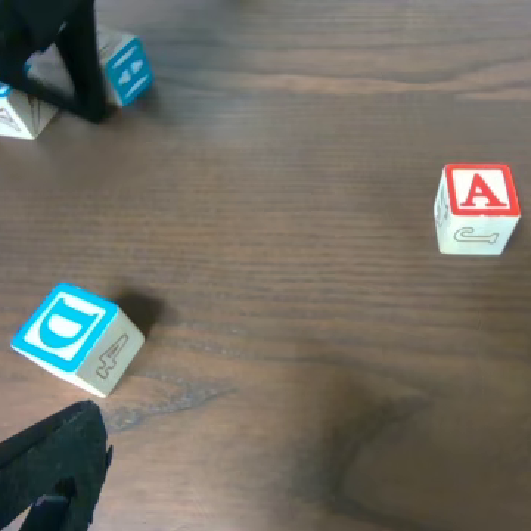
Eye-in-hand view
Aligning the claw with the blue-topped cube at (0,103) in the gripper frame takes 17.6 cm to the left and 4.4 cm up.
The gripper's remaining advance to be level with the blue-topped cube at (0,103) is 19.0 cm.
